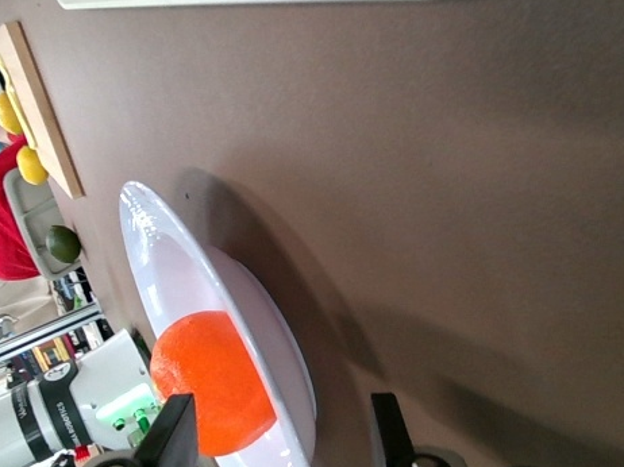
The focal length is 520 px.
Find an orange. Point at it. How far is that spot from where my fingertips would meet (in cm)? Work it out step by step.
Where the fingertips would meet: pixel (282, 416), depth ≈ 16.4 cm
Orange: pixel (212, 381), depth ≈ 23.6 cm
Ahead = object depth - fingertip depth = 23.6 - 16.4 = 7.2 cm
Right of the fingertips ≈ -3.6 cm
Down from the fingertips ≈ 1.1 cm
Total distance = √(ahead² + right² + down²) = √(7.2² + (-3.6)² + 1.1²) = 8.1 cm
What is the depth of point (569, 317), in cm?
11.0
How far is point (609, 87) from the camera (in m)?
0.086
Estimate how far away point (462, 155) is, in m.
0.119
